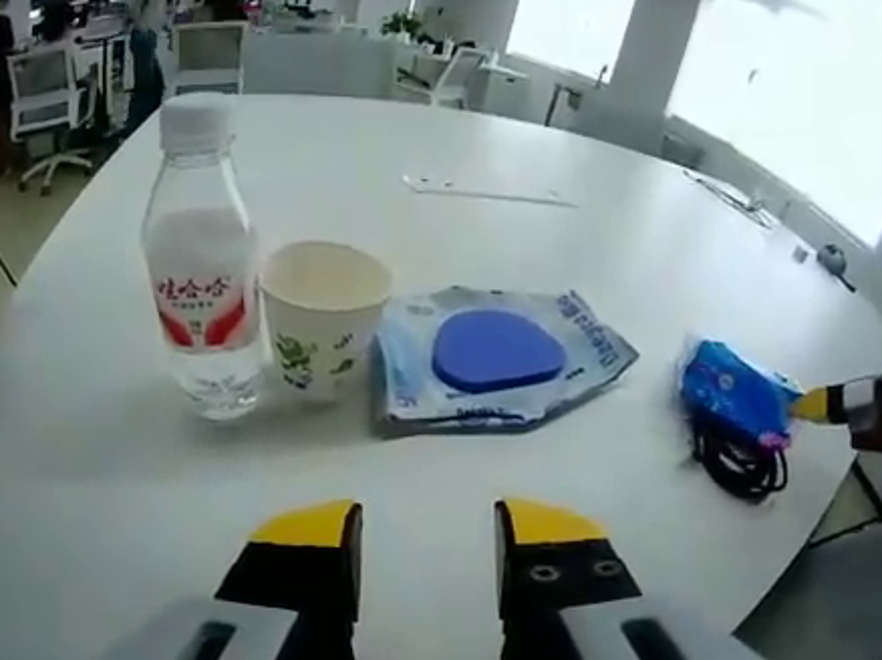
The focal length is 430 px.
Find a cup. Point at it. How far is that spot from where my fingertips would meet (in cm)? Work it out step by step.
Where the fingertips would meet: pixel (420, 481), depth ≈ 12.4 cm
Cup: pixel (325, 316), depth ≈ 20.5 cm
Forward = object depth − fingertip depth = 20.5 − 12.4 = 8.1 cm
Right of the fingertips ≈ -4.9 cm
Down from the fingertips ≈ -5.1 cm
Straight-line distance = √(forward² + right² + down²) = √(8.1² + (-4.9)² + (-5.1)²) = 10.8 cm
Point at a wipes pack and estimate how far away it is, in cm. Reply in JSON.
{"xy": [500, 357], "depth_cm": 30.6}
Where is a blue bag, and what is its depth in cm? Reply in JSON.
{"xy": [736, 393], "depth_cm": 29.9}
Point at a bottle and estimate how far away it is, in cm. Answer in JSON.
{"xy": [204, 290], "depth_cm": 16.7}
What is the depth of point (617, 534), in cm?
21.8
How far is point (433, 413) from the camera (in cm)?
25.6
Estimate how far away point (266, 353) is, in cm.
27.5
